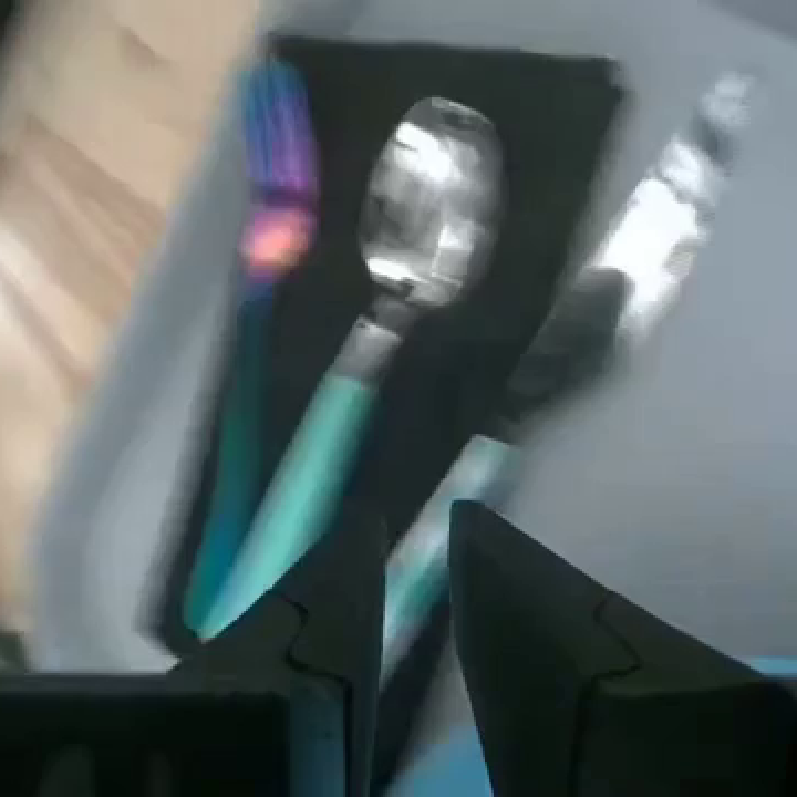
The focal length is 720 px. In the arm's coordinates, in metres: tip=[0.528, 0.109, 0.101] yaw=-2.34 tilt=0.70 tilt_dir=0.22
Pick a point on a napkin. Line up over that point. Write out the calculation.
Napkin: at (523, 133)
Spot straight below the gripper: (609, 469)
Gap right in the image ≈ -0.019 m
Gap up in the image ≈ 0.093 m
Image right, in the arm's axes = (cos(yaw), sin(yaw)) = (cos(-2.34), sin(-2.34)) = (-0.696, -0.718)
Image up, in the arm's axes = (-sin(yaw), cos(yaw)) = (0.718, -0.696)
Move = gap right × image right + gap up × image up = -0.019 × (-0.696, -0.718) + 0.093 × (0.718, -0.696) = (0.080, -0.051) m
Target = tip + move = (0.528, 0.109) + (0.080, -0.051) = (0.608, 0.058) m
Distance to move = √(0.080² + (-0.051)²) = 0.095 m
Lined up already (within 0.02 m)? 0.095 ≥ 0.02, so no
